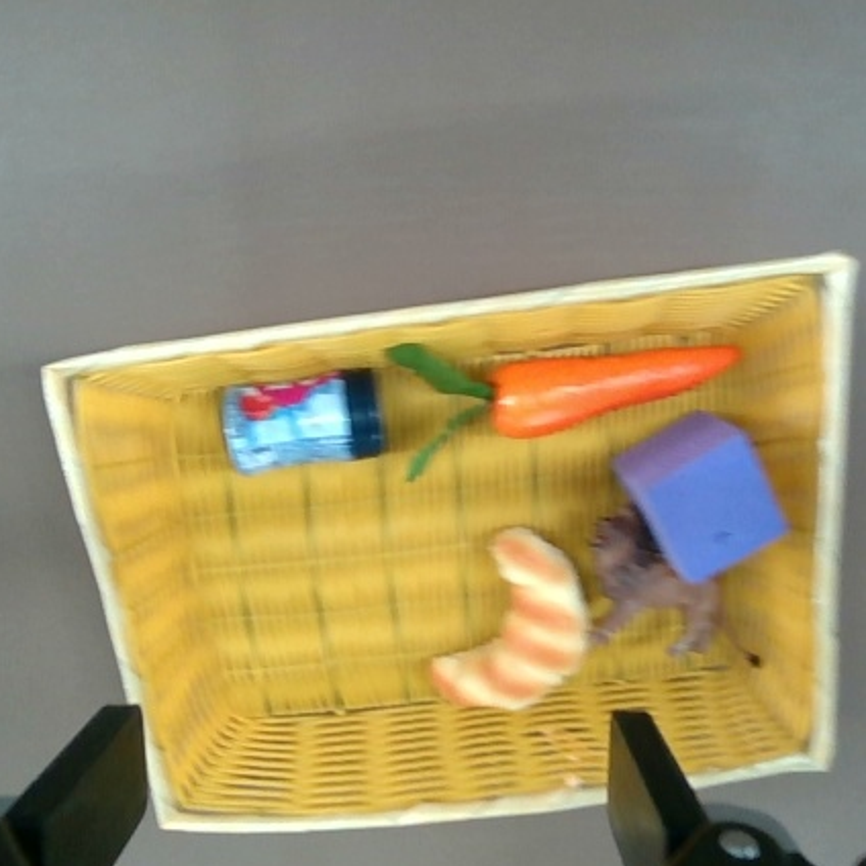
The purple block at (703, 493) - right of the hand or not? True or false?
true
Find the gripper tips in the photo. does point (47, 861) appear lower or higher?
lower
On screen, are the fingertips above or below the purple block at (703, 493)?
below
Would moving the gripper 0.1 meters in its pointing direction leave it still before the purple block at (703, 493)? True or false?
true
